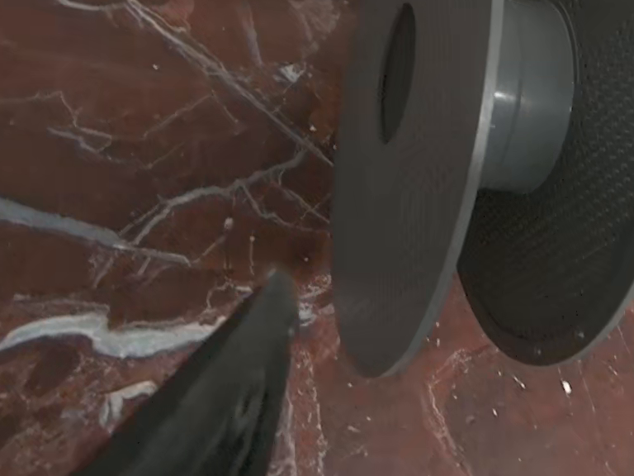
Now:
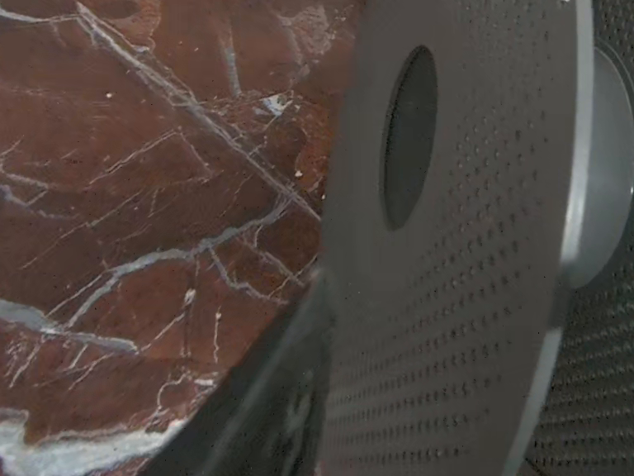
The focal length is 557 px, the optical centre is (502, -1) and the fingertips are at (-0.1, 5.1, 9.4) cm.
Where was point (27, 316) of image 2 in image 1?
[103, 235]
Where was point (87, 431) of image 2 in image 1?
[155, 322]
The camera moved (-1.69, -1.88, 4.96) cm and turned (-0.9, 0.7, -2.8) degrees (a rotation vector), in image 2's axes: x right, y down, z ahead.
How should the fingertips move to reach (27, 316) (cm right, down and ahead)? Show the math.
Match in image 1: (103, 235)
Lens distortion: small
Without the rotation = (103, 235) rotated by (0.9, -0.7, 2.8) degrees = (84, 207)
Shift in y = 207 - 316 = -109 px
Pixels from centre = 207 - (-1) = 208 px
Depth = (focal length · move down - pixels from centre · move ahead) / shift = (557 · (-1.88) - 208 · 4.96) / (-109) = (-1047.16 - 1031.68) / (-109) = -2078.84 / (-109) = 19.1 cm
Right of the camera ≈ -16.3 cm
Down from the camera ≈ 10.2 cm
Offset = (right, down, depth) - fingertips = (-16.3, 10.2, 19.1) - (-0.1, 5.1, 9.4) = (-16.2, 5.1, 9.7) cm
Between the fingers? no
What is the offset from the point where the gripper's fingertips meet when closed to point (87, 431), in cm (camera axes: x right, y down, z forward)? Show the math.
Match in image 1: (155, 322)
Lens distortion: small
Without the rotation = (155, 322) rotated by (0.9, -0.7, 2.8) degrees = (133, 295)
Shift in y = 295 - 431 = -136 px
Pixels from centre = 295 - (-1) = 296 px
Depth = (focal length · move down - pixels from centre · move ahead) / shift = (557 · (-1.88) - 296 · 4.96) / (-136) = (-1047.16 - 1468.16) / (-136) = -2515.32 / (-136) = 18.5 cm
Right of the camera ≈ -13.8 cm
Down from the camera ≈ 13.4 cm
Offset = (right, down, depth) - fingertips = (-13.8, 13.4, 18.5) - (-0.1, 5.1, 9.4) = (-13.7, 8.3, 9.1) cm
Between the fingers? no
